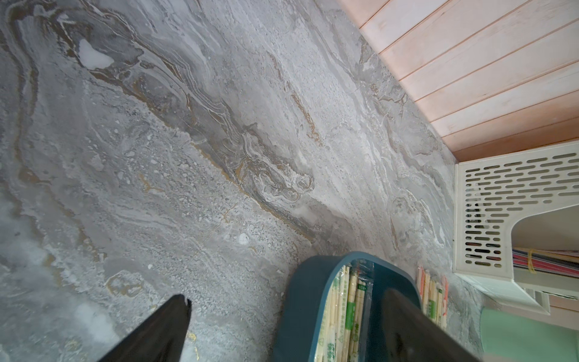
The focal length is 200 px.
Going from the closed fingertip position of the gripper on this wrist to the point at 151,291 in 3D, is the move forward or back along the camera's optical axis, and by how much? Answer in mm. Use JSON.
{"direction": "forward", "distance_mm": 57}

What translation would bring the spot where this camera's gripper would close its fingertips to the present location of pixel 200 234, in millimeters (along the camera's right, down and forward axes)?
(-72, -11, 80)

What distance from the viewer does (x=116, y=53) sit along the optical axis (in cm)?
15.9

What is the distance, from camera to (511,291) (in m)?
0.401

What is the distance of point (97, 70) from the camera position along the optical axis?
5.96 inches

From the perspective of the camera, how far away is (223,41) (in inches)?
8.26

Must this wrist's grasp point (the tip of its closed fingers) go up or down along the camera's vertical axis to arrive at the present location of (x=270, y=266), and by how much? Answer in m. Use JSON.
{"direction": "down", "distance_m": 0.026}

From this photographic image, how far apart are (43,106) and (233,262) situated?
170mm

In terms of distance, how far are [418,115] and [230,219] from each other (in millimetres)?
445

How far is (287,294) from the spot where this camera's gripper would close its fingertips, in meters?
0.125

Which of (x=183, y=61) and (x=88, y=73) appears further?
(x=183, y=61)

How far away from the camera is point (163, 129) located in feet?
0.557

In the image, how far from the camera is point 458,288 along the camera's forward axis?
0.433 m

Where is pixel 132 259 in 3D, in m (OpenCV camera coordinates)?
(-0.111, 0.051, 0.149)

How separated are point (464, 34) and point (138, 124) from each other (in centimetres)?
50.3

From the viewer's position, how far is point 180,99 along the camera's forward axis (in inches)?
7.09

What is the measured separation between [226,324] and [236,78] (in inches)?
8.72

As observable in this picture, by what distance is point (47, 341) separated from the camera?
0.399 feet

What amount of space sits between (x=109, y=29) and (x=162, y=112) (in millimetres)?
67

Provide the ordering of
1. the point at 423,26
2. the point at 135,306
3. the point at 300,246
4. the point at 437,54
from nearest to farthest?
the point at 135,306, the point at 300,246, the point at 423,26, the point at 437,54

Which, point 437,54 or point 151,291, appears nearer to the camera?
point 151,291

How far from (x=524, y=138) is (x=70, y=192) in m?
0.767

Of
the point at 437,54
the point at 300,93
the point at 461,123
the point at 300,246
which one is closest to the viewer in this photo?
the point at 300,246

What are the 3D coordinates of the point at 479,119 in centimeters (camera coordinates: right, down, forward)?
(44.1, -13.9, 45.8)

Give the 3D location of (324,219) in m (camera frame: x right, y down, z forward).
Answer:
(0.051, 0.040, 0.253)

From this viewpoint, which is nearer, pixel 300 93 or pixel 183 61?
pixel 183 61

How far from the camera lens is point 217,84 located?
200mm
